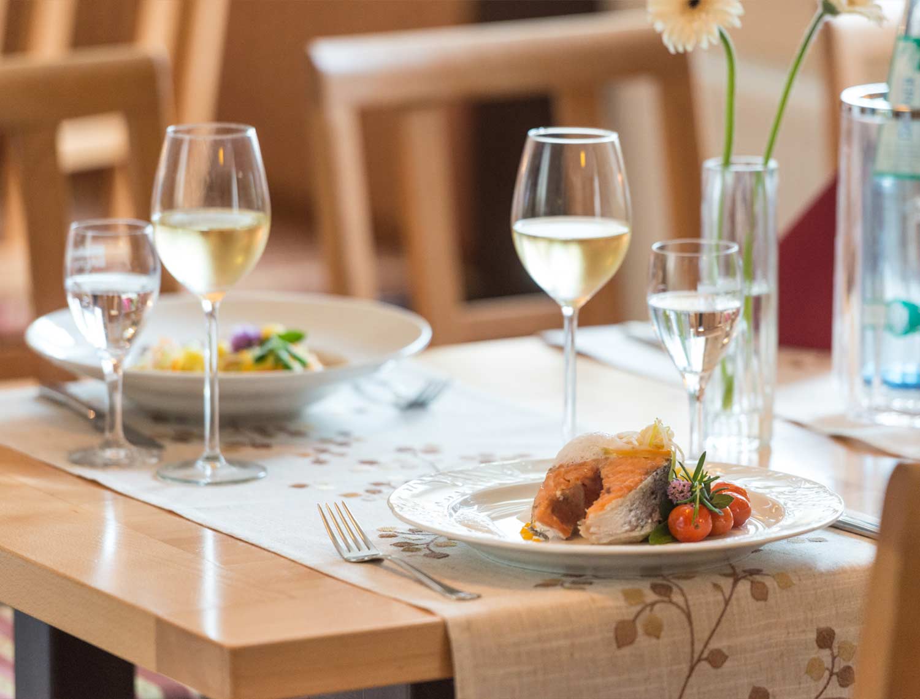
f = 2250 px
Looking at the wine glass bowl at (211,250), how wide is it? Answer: 0.07m
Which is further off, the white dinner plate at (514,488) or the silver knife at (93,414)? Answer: the silver knife
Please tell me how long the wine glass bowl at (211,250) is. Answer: 0.22m
